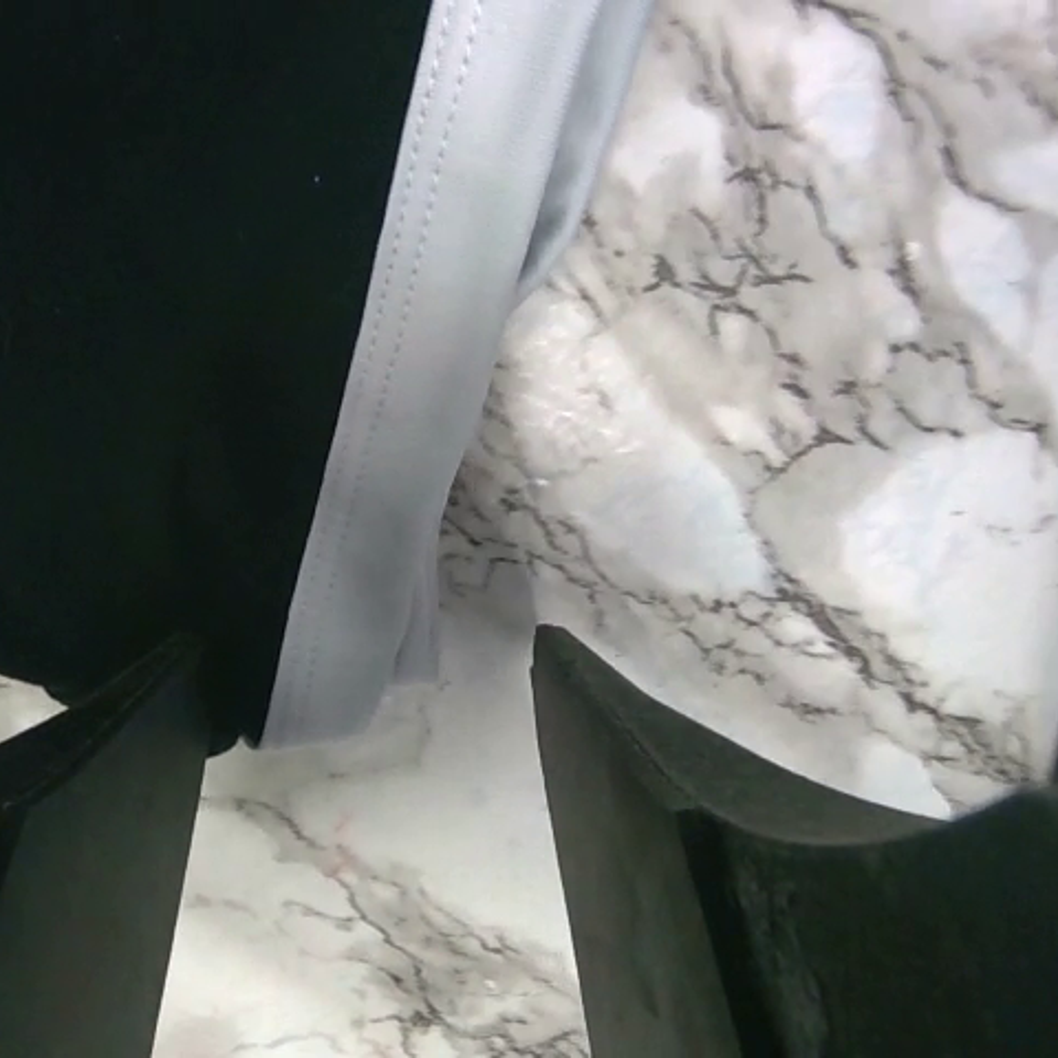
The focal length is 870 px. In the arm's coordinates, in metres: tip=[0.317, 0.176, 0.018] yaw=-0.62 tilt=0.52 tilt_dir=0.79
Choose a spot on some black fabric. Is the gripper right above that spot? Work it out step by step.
Black fabric: pixel (38, 252)
Where the gripper would land: (374, 647)
Error right in the picture: about -0.047 m
Error up in the picture: about 0.065 m
Picture right, in the arm's axes = (cos(yaw), sin(yaw)) = (cos(-0.62), sin(-0.62)) = (0.814, -0.581)
Picture up, in the arm's axes = (-sin(yaw), cos(yaw)) = (0.581, 0.814)
Move = error right * picture right + error up * picture up = -0.047 * (0.814, -0.581) + 0.065 * (0.581, 0.814) = (0.000, 0.080) m
Goal = tip + move = (0.317, 0.176) + (0.000, 0.080) = (0.317, 0.256) m
Length of the move = sqrt(0.000^2 + 0.080^2) = 0.080 m
Lined up (within 0.02 m)? 0.080 >= 0.02, so no
